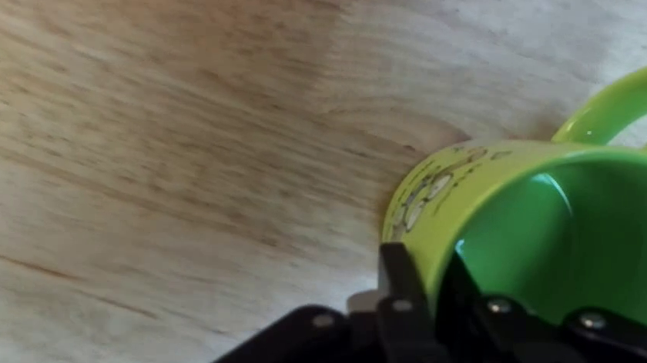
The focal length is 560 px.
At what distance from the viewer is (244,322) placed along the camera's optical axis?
233 mm

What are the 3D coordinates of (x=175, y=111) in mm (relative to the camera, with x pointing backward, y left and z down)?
(-226, 59, -28)

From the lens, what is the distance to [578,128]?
0.223 m

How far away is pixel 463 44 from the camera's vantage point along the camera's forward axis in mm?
230

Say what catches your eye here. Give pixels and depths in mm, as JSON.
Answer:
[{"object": "mug", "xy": [617, 238], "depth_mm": 197}]

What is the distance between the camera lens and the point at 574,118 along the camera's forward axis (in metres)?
0.224

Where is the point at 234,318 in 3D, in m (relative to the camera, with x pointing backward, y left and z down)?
(-0.233, 0.037, 0.057)

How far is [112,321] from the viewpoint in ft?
0.756

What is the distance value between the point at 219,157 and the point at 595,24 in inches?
6.31

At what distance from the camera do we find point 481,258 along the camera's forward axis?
0.766ft

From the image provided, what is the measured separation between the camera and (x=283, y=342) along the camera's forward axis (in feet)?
0.358

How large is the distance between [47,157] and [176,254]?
64 millimetres

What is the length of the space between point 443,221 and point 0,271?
0.599 ft

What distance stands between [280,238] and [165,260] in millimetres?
48

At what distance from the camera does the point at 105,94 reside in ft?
0.737
